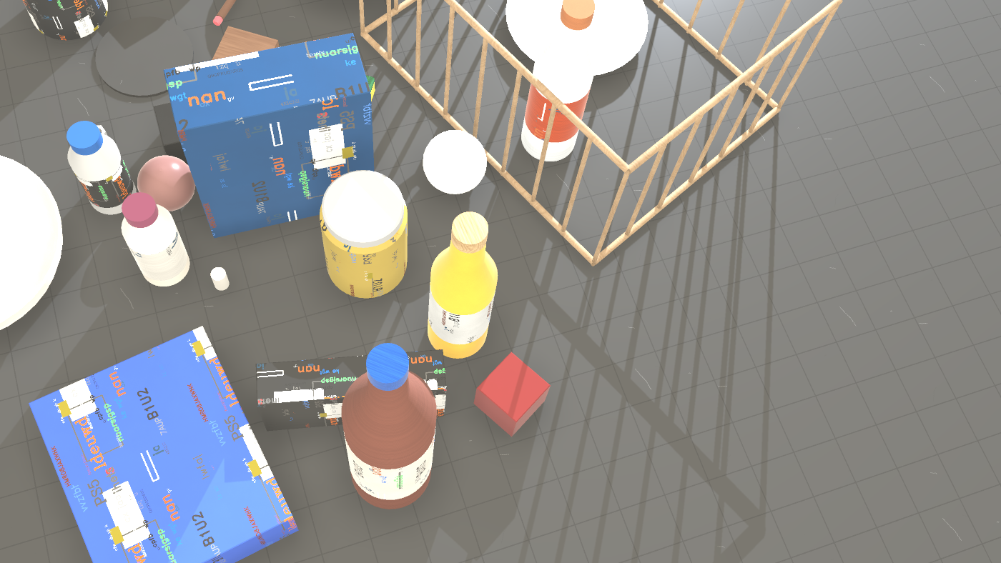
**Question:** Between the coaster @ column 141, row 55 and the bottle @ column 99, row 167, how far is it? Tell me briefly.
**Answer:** Around 20.6 centimeters, point to point.

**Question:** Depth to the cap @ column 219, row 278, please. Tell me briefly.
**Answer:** Estimated at 109.6 centimeters.

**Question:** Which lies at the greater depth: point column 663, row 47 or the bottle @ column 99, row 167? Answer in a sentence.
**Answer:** It would be point column 663, row 47.

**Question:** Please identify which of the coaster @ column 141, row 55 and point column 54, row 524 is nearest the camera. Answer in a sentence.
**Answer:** The nearer one is point column 54, row 524.

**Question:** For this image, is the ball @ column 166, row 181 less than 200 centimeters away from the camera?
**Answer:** Yes

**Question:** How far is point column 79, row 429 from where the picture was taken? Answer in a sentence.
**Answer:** The depth is 99.3 centimeters.

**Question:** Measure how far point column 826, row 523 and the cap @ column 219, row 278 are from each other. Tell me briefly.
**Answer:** Straight line: 63.6 centimeters.

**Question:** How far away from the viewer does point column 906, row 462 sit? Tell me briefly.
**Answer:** Roughly 110.4 centimeters.

